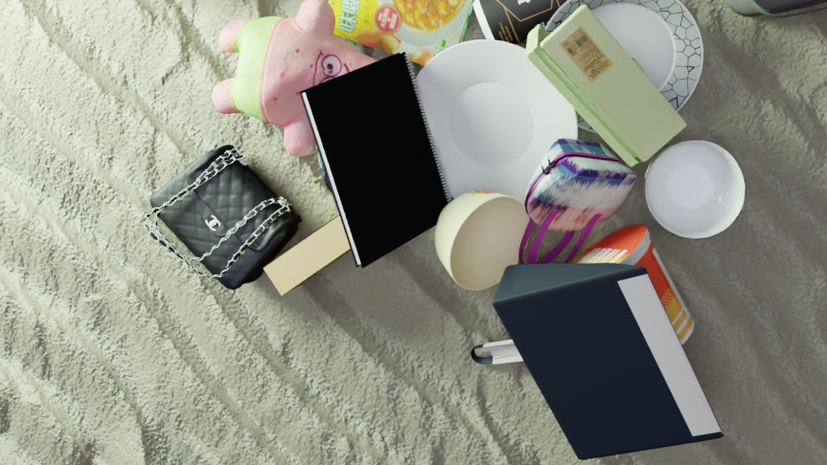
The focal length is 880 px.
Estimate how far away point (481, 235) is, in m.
0.99
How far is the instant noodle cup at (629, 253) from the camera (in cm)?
100.0
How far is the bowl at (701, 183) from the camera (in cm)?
101.2
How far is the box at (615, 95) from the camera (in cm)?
98.7
